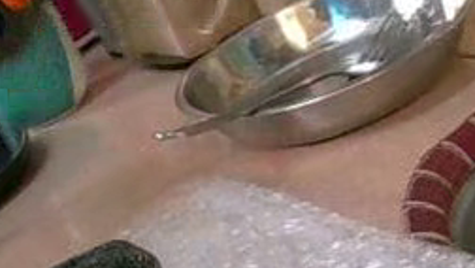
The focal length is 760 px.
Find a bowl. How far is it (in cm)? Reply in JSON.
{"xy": [396, 21], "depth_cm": 41.1}
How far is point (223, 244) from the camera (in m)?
0.275
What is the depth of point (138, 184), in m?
0.397
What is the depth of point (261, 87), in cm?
43.4
